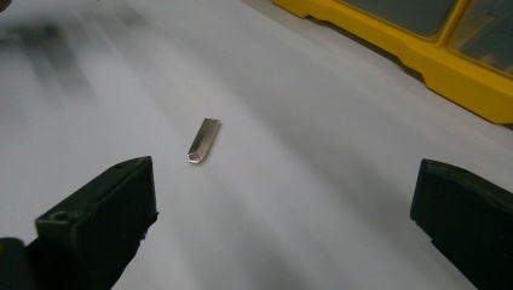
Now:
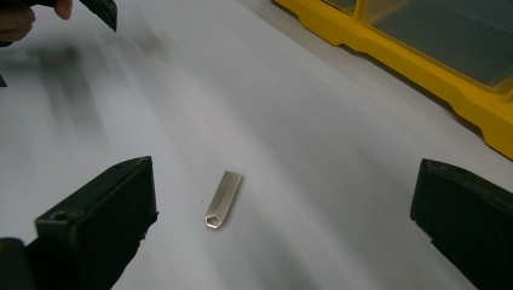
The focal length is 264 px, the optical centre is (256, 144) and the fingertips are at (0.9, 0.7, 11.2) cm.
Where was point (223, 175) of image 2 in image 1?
[203, 122]
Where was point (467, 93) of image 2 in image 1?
[410, 45]
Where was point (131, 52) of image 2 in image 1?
[112, 27]
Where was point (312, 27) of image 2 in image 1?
[281, 2]
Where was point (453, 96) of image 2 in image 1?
[399, 48]
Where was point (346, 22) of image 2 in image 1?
out of view
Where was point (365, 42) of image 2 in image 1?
[327, 11]
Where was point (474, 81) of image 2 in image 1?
[414, 34]
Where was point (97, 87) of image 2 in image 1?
[82, 57]
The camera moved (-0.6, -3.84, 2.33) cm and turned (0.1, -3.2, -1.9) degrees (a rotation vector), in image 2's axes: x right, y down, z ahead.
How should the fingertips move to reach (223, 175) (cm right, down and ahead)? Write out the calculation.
Match in image 1: (203, 122)
Lens distortion: small
Without the rotation = (203, 122) rotated by (-0.1, 3.2, 1.9) degrees = (219, 121)
Shift in y = 121 − 175 = -54 px
Pixels from centre = 121 − 144 = -23 px
Depth = (focal length × move down − pixels from centre × move ahead) ÷ shift = (264 × (-3.84) − (-23) × 2.33) ÷ (-54) = (-1013.76 − (-53.59)) ÷ (-54) = -960.17 ÷ (-54) = 17.8 cm
Right of the camera = (x − centre x) × depth ÷ focal length = (223 − 256) × 17.8 ÷ 264 = -2.2 cm
Down from the camera = (y − centre y) × depth ÷ focal length = (175 − 144) × 17.8 ÷ 264 = 2.1 cm
Offset = (right, down, depth) − fingertips = (-2.2, 2.1, 17.8) − (0.9, 0.7, 11.2) = (-3.1, 1.4, 6.6) cm
Would the fingertips close on that exact spot? no
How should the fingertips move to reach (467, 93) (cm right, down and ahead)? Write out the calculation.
Match in image 1: (410, 45)
Lens distortion: small
Without the rotation = (410, 45) rotated by (-0.1, 3.2, 1.9) degrees = (434, 48)
Shift in y = 48 − 93 = -45 px
Pixels from centre = 48 − 144 = -96 px
Depth = (focal length × move down − pixels from centre × move ahead) ÷ shift = (264 × (-3.84) − (-96) × 2.33) ÷ (-45) = (-1013.76 − (-223.68)) ÷ (-45) = -790.08 ÷ (-45) = 17.6 cm
Right of the camera ≈ 14.3 cm
Down from the camera ≈ -3.4 cm
Offset = (right, down, depth) − fingertips = (14.3, -3.4, 17.6) − (0.9, 0.7, 11.2) = (13.4, -4.1, 6.4) cm
Would the fingertips close on that exact spot? no
